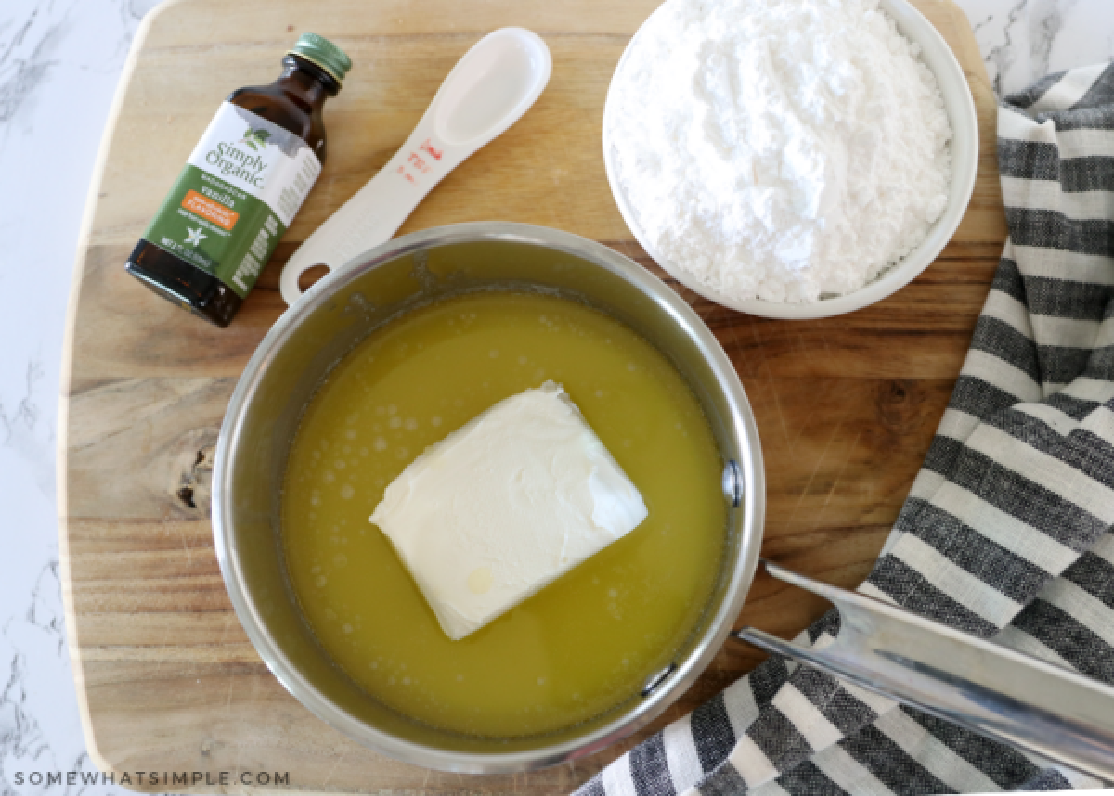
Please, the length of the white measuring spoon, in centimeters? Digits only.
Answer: 14.8
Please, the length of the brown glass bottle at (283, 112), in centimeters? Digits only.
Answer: 11.6
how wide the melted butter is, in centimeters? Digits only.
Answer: 17.4
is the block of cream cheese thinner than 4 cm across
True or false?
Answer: False
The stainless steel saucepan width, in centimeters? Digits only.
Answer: 20.0
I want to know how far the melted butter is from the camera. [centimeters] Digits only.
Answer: 38.2
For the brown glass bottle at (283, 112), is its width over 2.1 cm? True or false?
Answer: True
